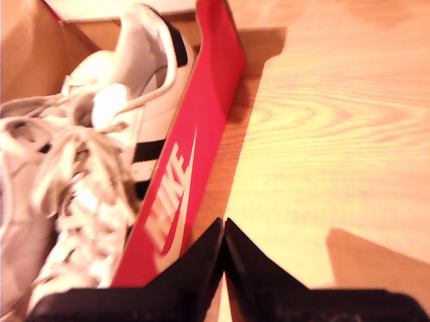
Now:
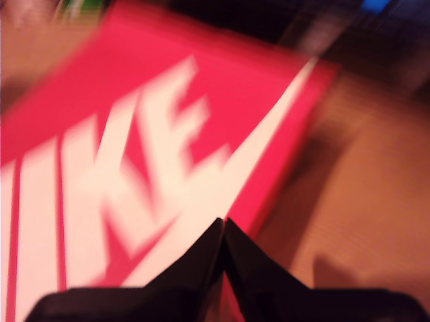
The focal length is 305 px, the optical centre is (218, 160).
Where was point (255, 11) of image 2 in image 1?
out of view
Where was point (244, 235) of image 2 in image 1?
on the gripper
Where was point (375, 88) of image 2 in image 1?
out of view
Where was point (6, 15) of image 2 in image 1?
out of view
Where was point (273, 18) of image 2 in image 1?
out of view
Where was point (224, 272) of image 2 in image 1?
on the gripper
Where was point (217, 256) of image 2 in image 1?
on the gripper
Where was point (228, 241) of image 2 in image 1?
on the gripper
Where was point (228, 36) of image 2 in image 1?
out of view
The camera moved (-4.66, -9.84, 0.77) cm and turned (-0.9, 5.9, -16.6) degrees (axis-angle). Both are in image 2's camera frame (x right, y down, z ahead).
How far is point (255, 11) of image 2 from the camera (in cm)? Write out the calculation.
In image 1: out of view, so can't triangulate
Depth by eye ~ 42.8 cm
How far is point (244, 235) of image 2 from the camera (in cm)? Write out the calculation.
In image 1: it moves with the camera, so can't triangulate
Depth by eye ~ 11.2 cm
